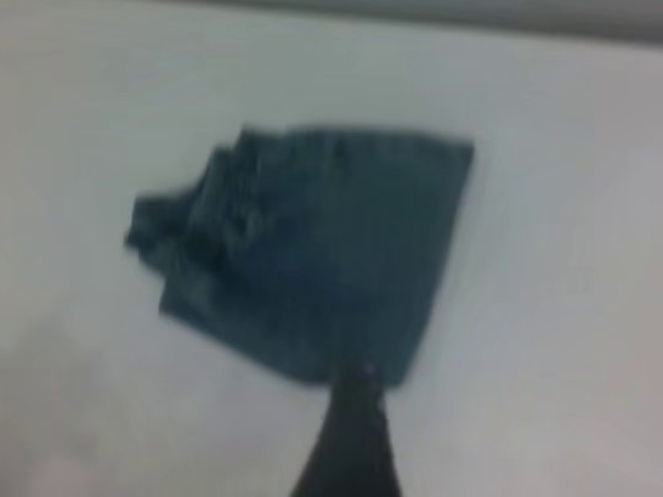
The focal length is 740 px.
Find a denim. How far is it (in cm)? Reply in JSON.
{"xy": [301, 254], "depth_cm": 66.6}
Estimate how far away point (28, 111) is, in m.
0.88
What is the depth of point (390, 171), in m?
0.66
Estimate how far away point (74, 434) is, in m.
0.70
